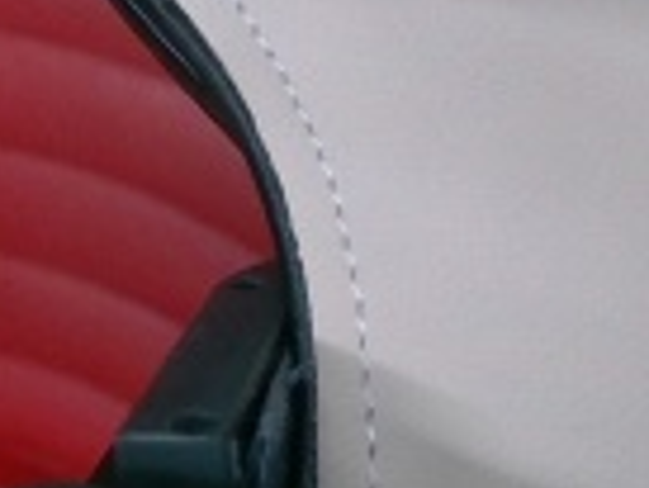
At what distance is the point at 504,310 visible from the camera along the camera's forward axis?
0.075 meters

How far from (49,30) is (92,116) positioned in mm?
14

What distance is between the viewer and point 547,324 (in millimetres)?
75

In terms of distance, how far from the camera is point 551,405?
7.4cm

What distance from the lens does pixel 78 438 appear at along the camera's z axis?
17.8 centimetres

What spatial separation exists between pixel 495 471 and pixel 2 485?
0.422 feet

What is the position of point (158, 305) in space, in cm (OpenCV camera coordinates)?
(-2.5, 1.0, 16.8)

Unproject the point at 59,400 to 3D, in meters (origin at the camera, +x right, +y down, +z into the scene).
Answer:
(-0.043, 0.026, 0.179)

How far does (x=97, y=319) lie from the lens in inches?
6.82

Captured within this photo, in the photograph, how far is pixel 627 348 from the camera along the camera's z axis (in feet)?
0.242

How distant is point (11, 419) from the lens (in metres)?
0.183

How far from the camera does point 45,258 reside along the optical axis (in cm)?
17.5

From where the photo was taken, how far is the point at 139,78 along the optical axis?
0.527 ft

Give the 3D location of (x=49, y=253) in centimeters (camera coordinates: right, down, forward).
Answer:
(-4.3, 0.2, 17.4)
